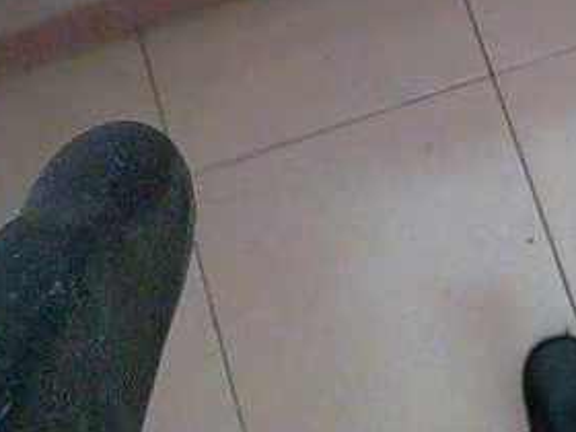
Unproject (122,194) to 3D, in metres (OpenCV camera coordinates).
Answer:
(-0.017, -0.002, 0.089)

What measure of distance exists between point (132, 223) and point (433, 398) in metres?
0.63

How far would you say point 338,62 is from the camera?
0.73 meters

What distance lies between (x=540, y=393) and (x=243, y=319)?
0.26 metres

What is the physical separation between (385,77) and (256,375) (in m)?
0.28

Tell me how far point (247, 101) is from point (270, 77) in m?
0.03

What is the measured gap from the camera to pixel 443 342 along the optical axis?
689 mm

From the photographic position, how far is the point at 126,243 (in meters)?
0.09

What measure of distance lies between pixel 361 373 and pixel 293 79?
0.26 metres

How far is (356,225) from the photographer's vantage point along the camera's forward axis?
71.4 centimetres

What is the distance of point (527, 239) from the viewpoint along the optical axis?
679mm

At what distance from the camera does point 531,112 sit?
27.12 inches

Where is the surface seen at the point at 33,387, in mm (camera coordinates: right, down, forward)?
(-19, 13, 68)

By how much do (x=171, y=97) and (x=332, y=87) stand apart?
14.8cm

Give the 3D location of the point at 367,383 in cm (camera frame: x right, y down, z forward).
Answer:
(6.7, 13.9, 70.0)

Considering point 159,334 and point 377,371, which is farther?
point 377,371

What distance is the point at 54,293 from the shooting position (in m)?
0.07

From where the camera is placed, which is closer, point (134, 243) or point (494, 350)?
point (134, 243)

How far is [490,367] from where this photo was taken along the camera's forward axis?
0.68 m

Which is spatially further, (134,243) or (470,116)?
(470,116)

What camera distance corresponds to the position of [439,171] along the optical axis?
0.70m
